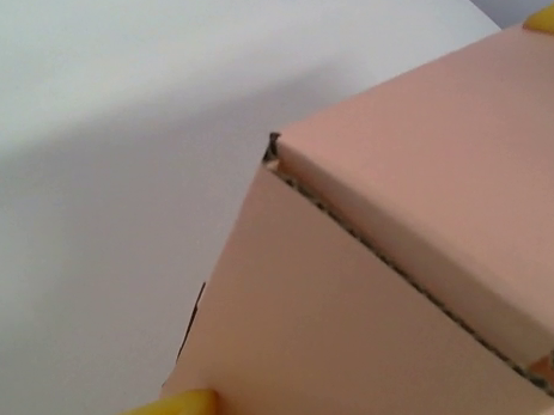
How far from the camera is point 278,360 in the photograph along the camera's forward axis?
0.234 feet

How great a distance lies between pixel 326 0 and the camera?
36.8cm

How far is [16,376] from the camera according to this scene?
5.06 inches

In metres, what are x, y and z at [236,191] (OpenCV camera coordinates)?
(-0.017, -0.007, 0.207)

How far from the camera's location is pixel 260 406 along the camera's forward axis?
0.260 ft

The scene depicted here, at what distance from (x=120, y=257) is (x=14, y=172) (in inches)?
1.82

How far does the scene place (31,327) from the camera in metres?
0.138

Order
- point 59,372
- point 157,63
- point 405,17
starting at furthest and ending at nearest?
point 405,17, point 157,63, point 59,372

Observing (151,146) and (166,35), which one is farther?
(166,35)

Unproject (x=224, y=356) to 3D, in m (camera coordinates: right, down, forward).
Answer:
(-0.009, 0.026, 0.079)

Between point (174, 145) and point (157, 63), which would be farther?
point (157, 63)

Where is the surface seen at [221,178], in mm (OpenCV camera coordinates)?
(-24, -12, 207)

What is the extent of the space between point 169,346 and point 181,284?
0.024 m

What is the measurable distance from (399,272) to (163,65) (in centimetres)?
20.8

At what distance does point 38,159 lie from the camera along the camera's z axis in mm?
172

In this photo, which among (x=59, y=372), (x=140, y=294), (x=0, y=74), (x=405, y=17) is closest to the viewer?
(x=59, y=372)

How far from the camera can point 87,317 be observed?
14.7 cm

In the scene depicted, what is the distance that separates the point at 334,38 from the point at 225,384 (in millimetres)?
300

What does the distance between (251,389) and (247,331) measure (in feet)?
0.043

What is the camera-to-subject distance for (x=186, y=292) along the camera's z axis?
167 mm

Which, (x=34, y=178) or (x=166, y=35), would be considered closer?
(x=34, y=178)

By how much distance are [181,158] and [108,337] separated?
0.085 m

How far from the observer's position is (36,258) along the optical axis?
15.1 centimetres
